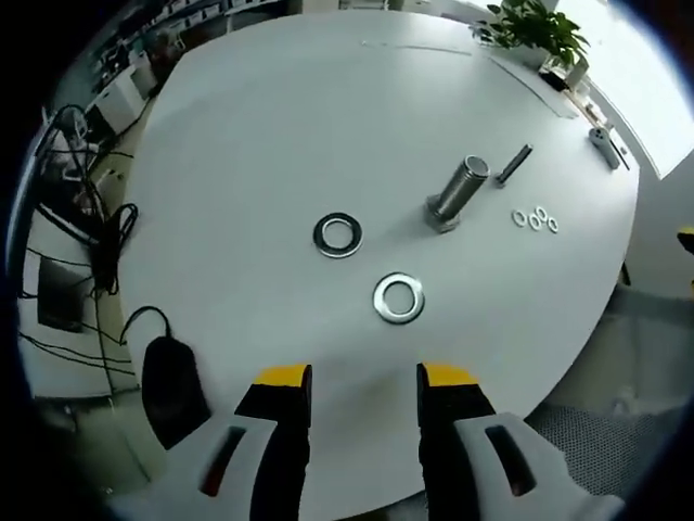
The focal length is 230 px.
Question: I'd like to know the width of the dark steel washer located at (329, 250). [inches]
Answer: ~1.4 inches.

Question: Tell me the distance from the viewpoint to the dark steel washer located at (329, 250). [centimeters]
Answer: ~16.5 centimeters.

